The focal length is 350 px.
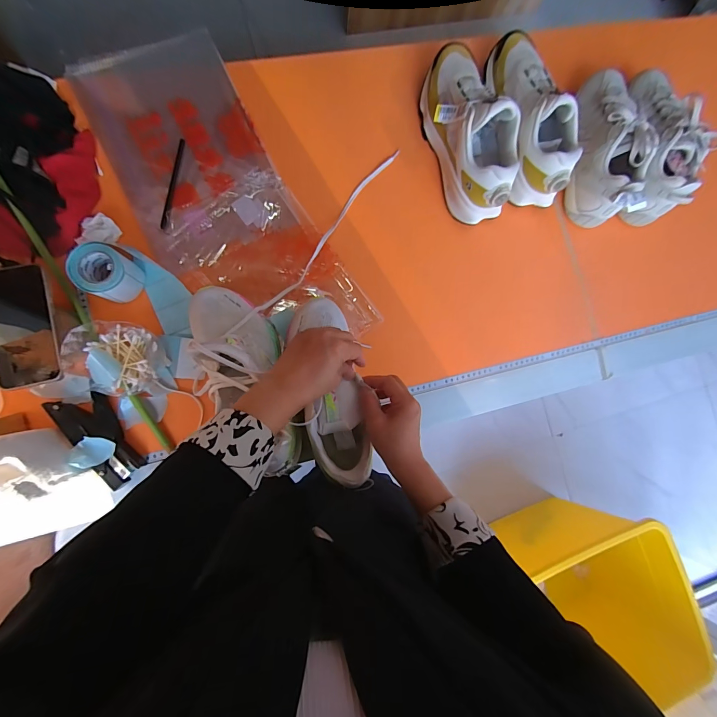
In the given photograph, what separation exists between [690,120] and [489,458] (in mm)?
1123

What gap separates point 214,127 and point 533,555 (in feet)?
4.609

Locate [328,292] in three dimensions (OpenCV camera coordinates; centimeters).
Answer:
(-4.8, -10.7, 55.5)

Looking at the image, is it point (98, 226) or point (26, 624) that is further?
point (98, 226)

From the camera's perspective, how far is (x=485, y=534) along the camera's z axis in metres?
0.360

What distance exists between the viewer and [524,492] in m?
1.396

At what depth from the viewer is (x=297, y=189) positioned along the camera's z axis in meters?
0.559

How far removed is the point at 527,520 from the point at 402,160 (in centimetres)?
116.0

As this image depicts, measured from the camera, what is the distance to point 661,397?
1488mm

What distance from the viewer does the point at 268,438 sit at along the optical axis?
33.7cm

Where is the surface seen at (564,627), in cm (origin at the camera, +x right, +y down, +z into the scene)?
(19.0, 24.9, 31.9)

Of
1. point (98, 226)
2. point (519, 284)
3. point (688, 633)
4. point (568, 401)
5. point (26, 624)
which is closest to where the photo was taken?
point (26, 624)

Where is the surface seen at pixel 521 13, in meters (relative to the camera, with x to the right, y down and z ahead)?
(0.733, -1.549, 1.550)

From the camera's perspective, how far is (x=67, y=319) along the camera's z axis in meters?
0.460

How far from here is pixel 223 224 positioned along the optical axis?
535 millimetres

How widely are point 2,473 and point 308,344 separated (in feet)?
1.227

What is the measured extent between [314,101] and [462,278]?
1.278 feet

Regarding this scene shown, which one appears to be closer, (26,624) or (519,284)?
(26,624)

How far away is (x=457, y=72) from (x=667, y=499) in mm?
1885

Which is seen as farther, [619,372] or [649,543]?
[619,372]

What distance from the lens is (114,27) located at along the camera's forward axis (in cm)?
131.9

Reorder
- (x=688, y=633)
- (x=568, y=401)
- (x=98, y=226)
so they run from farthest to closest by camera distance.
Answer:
(x=568, y=401), (x=688, y=633), (x=98, y=226)

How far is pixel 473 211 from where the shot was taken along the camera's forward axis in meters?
0.560
